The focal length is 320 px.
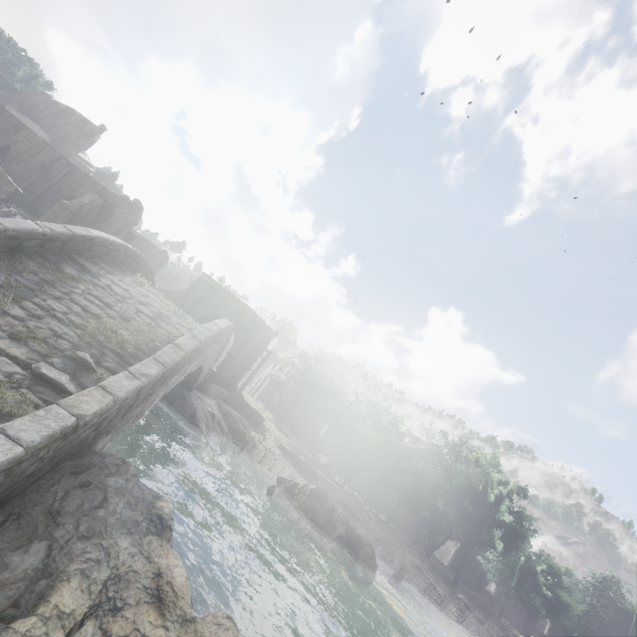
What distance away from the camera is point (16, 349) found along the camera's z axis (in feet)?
15.2

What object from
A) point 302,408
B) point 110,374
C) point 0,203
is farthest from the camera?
point 302,408

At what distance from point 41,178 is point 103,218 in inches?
488

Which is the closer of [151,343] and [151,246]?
[151,343]

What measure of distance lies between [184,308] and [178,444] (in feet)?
43.8

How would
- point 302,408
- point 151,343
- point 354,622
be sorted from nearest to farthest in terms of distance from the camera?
point 151,343 → point 354,622 → point 302,408

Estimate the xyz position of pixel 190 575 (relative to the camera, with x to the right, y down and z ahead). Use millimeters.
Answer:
(-2745, 5522, 6836)

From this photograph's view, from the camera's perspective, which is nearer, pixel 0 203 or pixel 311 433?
pixel 0 203

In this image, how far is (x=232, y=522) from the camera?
1170 cm

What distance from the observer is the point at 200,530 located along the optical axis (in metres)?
9.11

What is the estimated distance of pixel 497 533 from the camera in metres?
26.4

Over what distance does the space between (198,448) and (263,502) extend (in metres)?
3.89

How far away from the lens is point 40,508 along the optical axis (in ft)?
11.3

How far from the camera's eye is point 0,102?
54.1 m

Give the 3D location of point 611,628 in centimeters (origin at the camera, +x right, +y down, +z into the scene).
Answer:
(2988, 3161, 3247)

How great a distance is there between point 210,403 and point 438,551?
170ft

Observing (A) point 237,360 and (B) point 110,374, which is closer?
(B) point 110,374

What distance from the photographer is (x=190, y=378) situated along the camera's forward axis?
43.7 ft

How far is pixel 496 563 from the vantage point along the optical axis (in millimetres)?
33844

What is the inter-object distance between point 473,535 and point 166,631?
35.2 m

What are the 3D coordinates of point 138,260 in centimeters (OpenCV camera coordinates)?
(-594, -193, 1053)

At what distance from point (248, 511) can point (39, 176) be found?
125ft

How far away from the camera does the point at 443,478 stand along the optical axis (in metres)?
33.5
